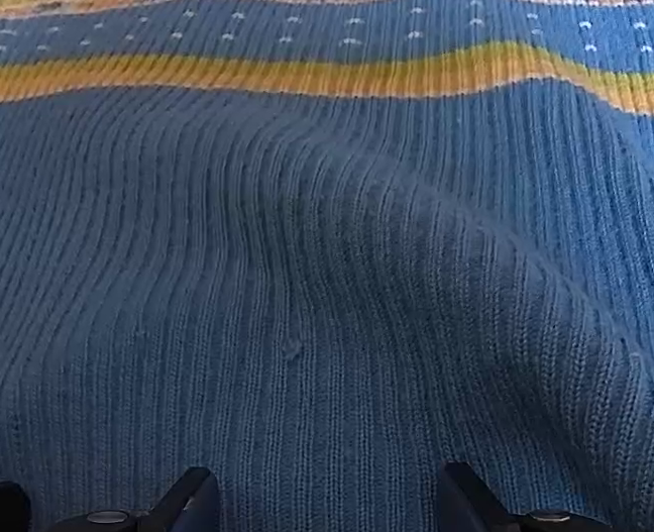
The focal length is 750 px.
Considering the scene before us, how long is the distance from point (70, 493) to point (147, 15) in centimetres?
20.0

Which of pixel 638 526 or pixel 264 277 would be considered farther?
pixel 264 277

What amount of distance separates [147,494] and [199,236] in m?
0.070

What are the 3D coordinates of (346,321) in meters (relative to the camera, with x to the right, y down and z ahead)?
(0.005, 0.013, 0.182)

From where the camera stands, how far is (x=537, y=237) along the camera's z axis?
18.7 cm

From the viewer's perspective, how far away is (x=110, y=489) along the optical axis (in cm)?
17.4

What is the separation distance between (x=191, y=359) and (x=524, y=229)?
0.302 feet

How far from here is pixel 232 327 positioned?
188mm

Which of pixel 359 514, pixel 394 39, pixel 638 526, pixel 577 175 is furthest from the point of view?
pixel 394 39

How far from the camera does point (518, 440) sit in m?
0.157

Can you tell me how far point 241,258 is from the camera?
197 millimetres

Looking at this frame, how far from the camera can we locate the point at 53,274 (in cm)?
21.4

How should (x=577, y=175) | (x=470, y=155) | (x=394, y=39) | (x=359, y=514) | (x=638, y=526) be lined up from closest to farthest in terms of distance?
(x=638, y=526), (x=359, y=514), (x=577, y=175), (x=470, y=155), (x=394, y=39)

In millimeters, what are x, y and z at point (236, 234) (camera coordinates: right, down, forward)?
(-24, -8, 199)

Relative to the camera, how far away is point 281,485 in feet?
0.548

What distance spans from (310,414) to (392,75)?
0.412ft

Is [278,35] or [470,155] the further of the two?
[278,35]

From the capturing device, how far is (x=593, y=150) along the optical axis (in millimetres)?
192

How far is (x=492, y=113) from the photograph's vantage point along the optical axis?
0.722 ft

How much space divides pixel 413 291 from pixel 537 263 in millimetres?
29

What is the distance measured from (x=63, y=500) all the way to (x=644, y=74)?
0.719 feet

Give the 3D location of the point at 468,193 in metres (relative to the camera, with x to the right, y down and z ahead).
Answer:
(0.039, -0.020, 0.206)
